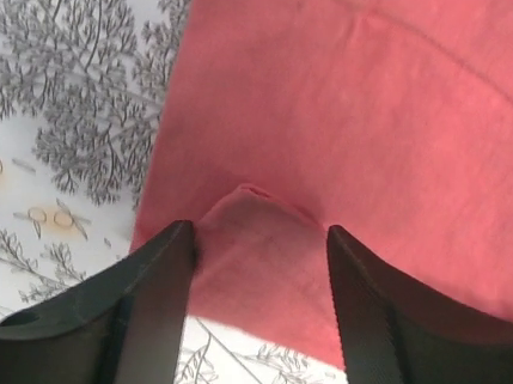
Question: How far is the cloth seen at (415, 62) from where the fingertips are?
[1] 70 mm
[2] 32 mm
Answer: 1

